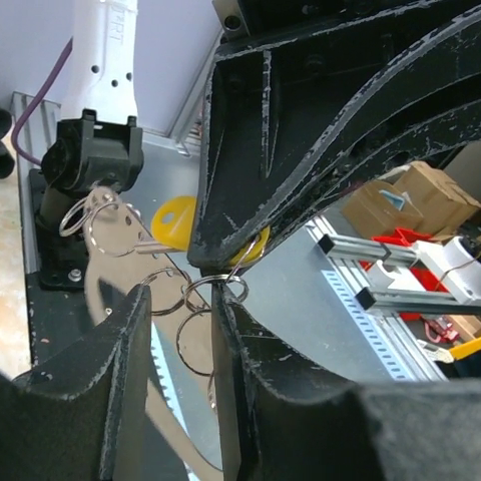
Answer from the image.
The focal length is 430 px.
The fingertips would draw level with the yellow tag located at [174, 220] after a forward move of 0.03 meters.
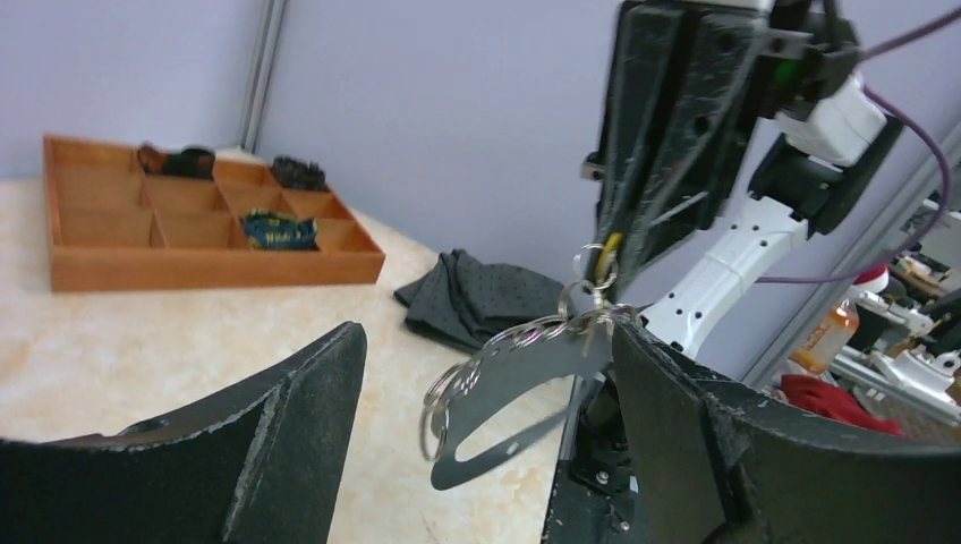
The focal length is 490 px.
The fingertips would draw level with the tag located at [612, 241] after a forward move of 0.06 meters.
